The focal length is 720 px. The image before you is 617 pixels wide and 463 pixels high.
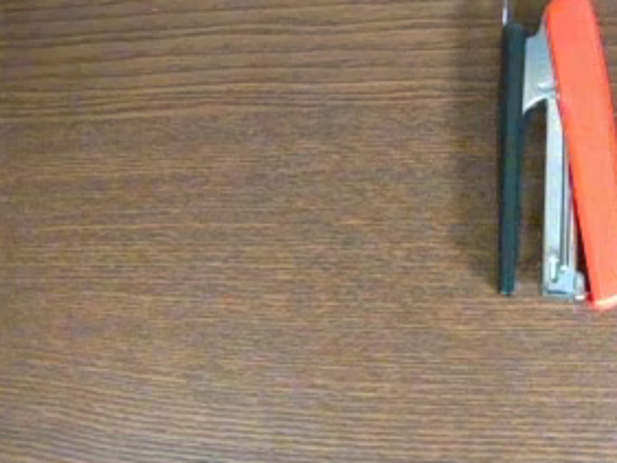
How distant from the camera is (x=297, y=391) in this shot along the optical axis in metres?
0.268

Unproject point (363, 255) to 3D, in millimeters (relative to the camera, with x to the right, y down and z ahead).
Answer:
(20, 9, 265)

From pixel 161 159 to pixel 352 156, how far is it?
0.076m

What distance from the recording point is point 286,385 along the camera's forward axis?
26.9 centimetres

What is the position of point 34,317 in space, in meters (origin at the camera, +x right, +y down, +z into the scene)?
(-0.112, 0.035, 0.290)

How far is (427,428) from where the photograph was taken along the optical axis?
0.258m

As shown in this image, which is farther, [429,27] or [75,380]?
[75,380]

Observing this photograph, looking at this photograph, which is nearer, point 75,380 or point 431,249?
point 431,249

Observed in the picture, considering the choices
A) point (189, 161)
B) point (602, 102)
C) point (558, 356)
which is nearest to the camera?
point (602, 102)

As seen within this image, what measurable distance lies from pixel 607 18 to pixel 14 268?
249 millimetres

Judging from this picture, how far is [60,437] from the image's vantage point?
28.6cm

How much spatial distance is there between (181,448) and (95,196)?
105 mm

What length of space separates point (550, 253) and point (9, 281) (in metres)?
0.211

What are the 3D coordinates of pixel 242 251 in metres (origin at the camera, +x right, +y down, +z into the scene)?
(-0.025, 0.007, 0.274)

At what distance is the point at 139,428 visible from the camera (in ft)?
0.917

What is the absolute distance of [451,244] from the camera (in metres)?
0.259

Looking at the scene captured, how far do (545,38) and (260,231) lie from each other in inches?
4.82

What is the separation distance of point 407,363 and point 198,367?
0.260ft

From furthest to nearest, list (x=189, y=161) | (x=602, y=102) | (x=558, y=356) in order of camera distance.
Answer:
(x=189, y=161), (x=558, y=356), (x=602, y=102)

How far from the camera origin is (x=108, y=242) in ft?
0.936

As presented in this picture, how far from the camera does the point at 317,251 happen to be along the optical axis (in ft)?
0.881

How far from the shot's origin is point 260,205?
0.273 m

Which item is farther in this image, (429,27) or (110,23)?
(110,23)
